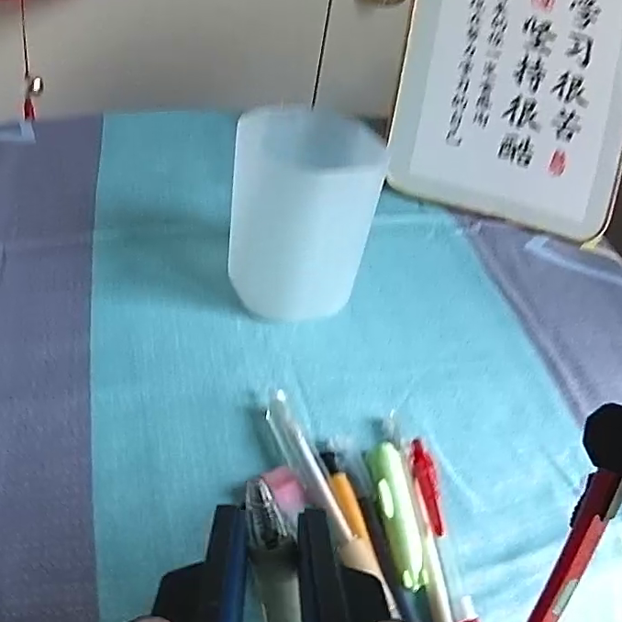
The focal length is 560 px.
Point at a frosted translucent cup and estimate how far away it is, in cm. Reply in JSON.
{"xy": [304, 216], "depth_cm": 24.6}
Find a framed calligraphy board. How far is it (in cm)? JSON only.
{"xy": [524, 78], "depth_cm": 35.0}
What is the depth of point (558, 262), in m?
0.38
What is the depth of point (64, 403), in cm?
25.3
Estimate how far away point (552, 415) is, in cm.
28.5
